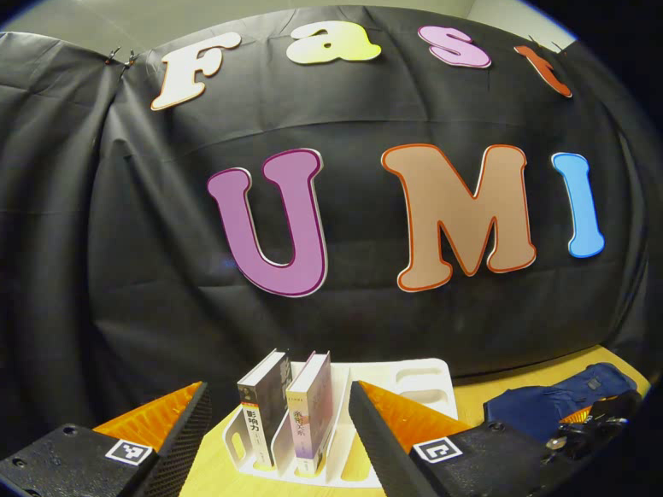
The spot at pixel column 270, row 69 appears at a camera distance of 532 mm.
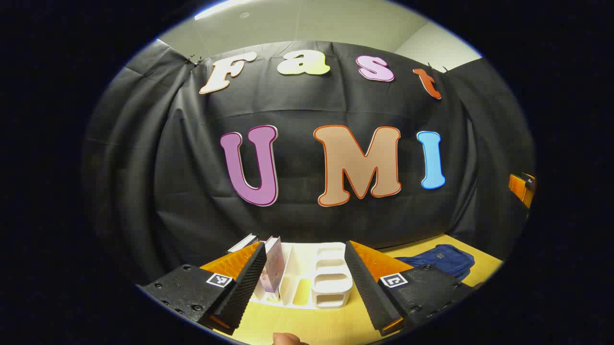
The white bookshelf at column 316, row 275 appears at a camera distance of 316 mm.
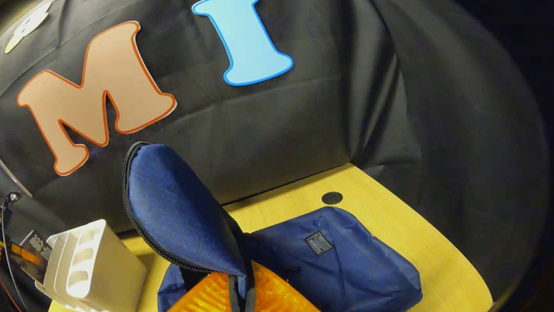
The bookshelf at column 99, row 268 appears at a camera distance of 239 mm.
